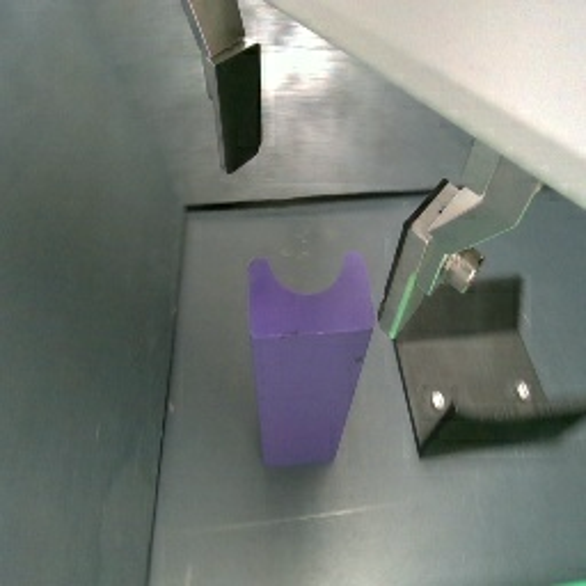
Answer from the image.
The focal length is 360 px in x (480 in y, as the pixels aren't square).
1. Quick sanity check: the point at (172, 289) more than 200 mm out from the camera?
yes
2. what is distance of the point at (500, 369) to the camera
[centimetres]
approximately 31 cm
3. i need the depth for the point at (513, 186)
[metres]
approximately 0.09 m
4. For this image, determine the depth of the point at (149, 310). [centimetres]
approximately 32 cm
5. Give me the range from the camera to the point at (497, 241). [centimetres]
approximately 39 cm
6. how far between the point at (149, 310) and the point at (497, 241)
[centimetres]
approximately 37 cm
